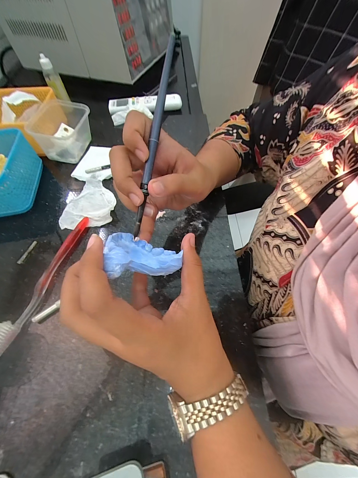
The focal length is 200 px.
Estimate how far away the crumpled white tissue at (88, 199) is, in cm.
31.3
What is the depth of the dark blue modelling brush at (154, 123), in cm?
16.3
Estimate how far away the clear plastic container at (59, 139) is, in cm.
37.0
